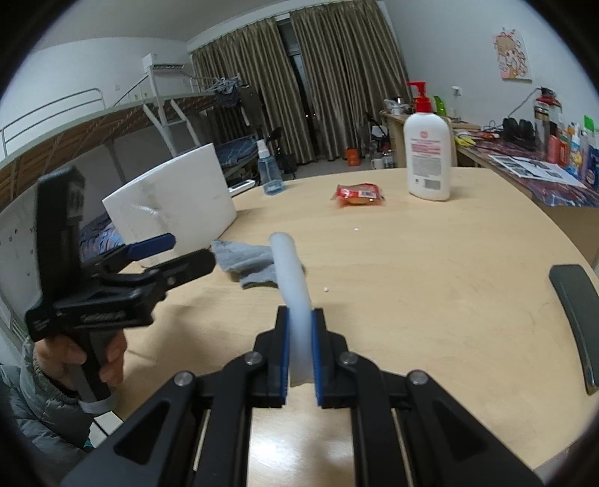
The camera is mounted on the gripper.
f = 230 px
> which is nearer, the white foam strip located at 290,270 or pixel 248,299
the white foam strip located at 290,270
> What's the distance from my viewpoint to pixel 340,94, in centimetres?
275.1 centimetres
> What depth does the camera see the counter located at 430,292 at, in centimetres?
19.6 centimetres
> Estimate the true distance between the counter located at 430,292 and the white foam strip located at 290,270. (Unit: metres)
0.144 metres
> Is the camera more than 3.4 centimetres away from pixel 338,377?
yep
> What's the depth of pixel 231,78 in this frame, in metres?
2.782 metres
